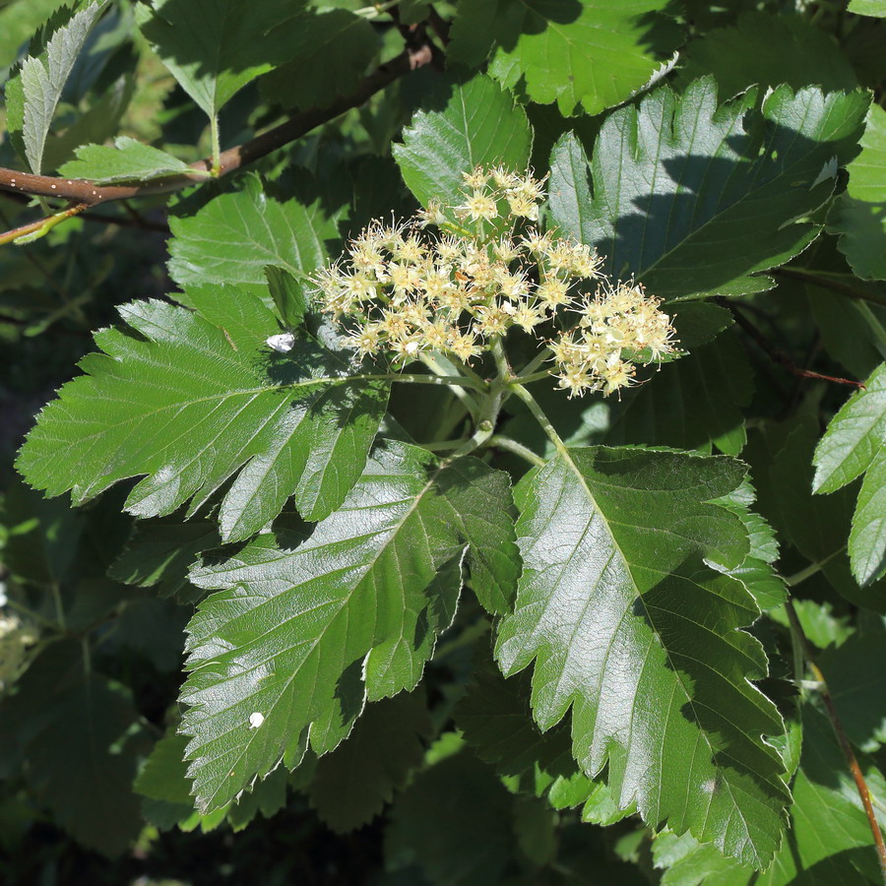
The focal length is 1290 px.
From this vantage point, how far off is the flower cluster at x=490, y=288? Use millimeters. 257
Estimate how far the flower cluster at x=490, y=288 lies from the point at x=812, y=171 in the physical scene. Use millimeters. 72
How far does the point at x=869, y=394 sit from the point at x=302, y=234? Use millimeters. 136
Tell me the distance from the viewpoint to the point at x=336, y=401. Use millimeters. 267
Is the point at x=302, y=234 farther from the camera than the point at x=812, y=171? yes
